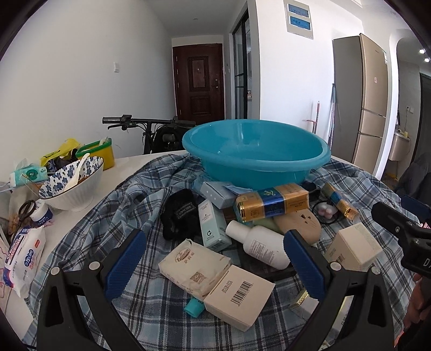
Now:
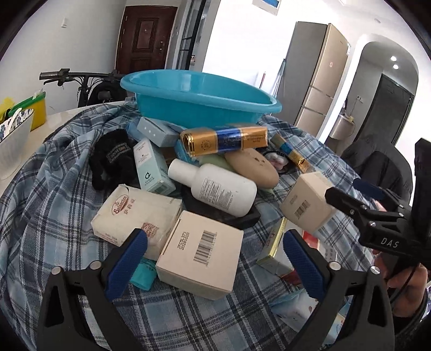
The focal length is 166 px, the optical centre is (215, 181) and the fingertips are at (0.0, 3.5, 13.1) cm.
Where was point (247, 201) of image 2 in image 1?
[285, 259]
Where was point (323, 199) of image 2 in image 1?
[355, 254]
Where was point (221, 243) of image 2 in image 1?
[254, 291]
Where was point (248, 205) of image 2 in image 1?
[286, 262]
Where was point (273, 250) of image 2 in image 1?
[302, 299]
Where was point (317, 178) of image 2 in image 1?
[357, 231]
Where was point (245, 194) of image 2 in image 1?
[284, 254]
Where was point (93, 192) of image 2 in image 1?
[163, 240]
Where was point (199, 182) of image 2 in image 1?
[249, 241]
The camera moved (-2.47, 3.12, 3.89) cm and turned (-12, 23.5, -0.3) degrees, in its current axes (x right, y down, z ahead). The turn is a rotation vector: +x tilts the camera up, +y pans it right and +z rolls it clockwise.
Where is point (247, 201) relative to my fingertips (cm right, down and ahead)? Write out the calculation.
Same point in image 1: (285, 259)
Lens distortion: too large to triangulate
Depth by eye ≈ 15.7 cm
Right of the camera = (x − centre x) × depth ÷ focal length = (247 − 215) × 15.7 ÷ 166 = 3.0 cm
Down from the camera = (y − centre y) × depth ÷ focal length = (201 − 181) × 15.7 ÷ 166 = 1.9 cm
From the fingertips = (right, down, depth) − fingertips = (3.0, 1.9, 15.7) − (0.0, 3.5, 13.1) = (3.0, -1.6, 2.6) cm
Would closing now pinch that exact spot? no
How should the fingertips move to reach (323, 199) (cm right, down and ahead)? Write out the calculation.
Same point in image 1: (355, 254)
Lens distortion: too large to triangulate
Depth by eye ≈ 15.6 cm
Right of the camera ≈ 12.1 cm
Down from the camera ≈ 1.9 cm
From the fingertips = (right, down, depth) − fingertips = (12.1, 1.9, 15.6) − (0.0, 3.5, 13.1) = (12.1, -1.6, 2.5) cm
Would closing now pinch that exact spot? no
